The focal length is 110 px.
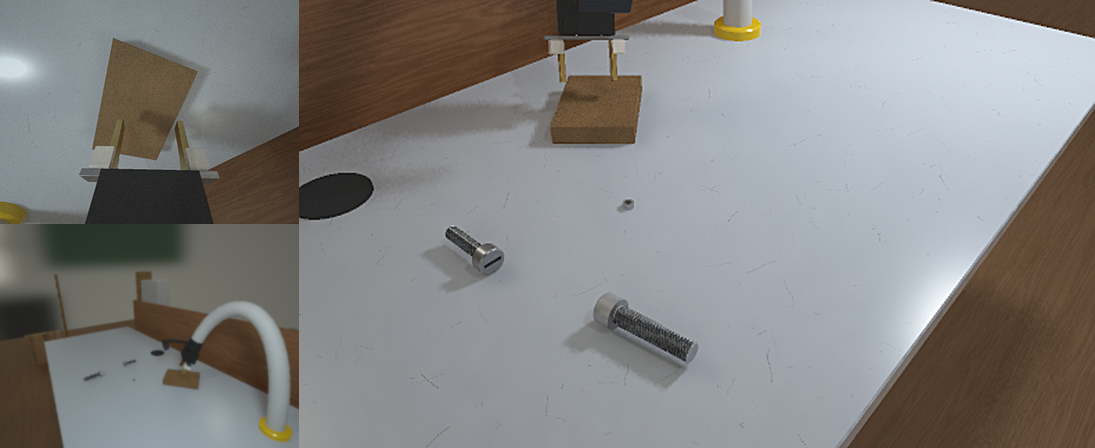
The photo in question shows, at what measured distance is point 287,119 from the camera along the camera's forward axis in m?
0.242

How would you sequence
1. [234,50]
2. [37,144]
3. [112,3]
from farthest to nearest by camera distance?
[37,144]
[234,50]
[112,3]

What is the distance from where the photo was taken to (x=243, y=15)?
157 mm

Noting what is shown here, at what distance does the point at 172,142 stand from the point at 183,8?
0.698 ft

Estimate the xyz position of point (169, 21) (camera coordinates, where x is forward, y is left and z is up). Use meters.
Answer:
(0.151, -0.027, 0.120)

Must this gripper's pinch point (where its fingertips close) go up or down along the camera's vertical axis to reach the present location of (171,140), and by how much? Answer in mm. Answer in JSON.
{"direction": "down", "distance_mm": 43}

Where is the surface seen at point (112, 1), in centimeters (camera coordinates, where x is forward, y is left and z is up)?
(13.7, 4.5, 13.2)

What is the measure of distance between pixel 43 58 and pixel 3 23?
1.88 inches

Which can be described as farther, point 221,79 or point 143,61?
point 221,79

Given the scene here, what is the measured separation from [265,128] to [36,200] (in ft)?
1.745

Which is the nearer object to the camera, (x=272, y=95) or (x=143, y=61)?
(x=143, y=61)

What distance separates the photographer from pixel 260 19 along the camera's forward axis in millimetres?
162

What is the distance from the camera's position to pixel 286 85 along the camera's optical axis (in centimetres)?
20.9

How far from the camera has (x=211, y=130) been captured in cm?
23.2

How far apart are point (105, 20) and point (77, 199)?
0.369 m

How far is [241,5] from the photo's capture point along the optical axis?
15.2 cm

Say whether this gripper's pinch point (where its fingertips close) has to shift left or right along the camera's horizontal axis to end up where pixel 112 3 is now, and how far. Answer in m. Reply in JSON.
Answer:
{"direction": "left", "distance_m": 0.046}

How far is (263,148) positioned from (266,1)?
354mm

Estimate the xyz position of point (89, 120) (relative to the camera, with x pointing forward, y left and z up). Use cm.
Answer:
(19.5, 10.3, -1.4)

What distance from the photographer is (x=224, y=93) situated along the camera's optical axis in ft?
0.661

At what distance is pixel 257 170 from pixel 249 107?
20.1 cm

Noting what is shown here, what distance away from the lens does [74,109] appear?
18.5cm

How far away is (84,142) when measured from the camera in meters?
0.211

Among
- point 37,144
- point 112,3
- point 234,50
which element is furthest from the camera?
point 37,144

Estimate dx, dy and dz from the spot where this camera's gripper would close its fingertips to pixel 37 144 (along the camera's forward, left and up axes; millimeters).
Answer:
(56, 200, -43)

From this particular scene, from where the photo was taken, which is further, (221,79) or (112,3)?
(221,79)

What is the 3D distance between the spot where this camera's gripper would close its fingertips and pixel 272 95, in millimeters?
243
